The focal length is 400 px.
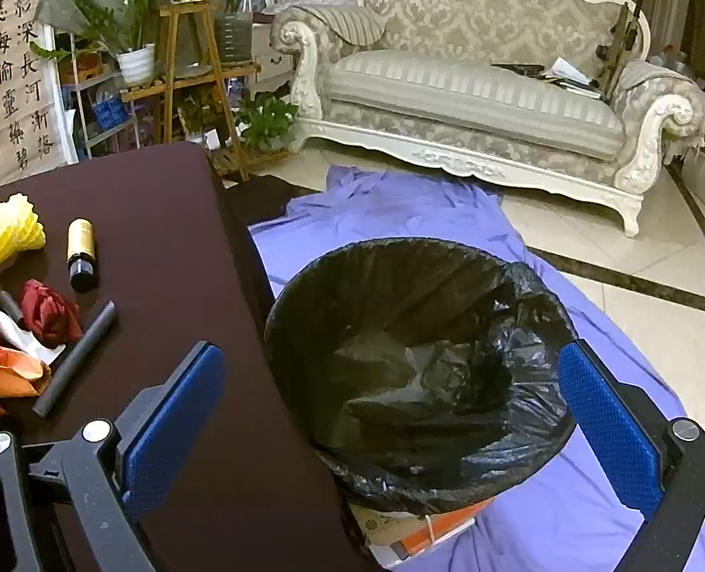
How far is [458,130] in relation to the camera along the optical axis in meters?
1.46

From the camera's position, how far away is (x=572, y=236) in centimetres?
138.3

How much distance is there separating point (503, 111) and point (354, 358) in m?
1.26

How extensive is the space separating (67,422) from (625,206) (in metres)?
1.74

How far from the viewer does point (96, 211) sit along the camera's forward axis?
1.063 ft

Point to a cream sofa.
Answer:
(489, 84)

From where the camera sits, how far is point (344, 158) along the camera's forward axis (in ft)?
5.88

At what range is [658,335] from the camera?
0.99 meters

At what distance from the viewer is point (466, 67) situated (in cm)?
142.1

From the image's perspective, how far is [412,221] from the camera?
1410mm

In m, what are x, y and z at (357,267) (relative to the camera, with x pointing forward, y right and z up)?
(0.407, 0.005, 0.018)

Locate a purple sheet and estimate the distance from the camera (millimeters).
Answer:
(522, 563), 571 millimeters

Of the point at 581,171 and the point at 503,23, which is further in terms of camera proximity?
the point at 503,23

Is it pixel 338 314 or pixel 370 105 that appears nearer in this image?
pixel 338 314

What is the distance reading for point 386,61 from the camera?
1471mm

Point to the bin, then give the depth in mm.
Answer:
[417,366], 459 mm

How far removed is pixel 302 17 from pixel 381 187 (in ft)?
2.74

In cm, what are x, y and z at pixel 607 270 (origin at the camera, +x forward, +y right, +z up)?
(122.8, 89.5, 3.0)

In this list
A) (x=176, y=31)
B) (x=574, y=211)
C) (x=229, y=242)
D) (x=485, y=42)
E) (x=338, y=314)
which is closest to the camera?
(x=229, y=242)

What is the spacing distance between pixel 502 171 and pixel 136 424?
162.0cm
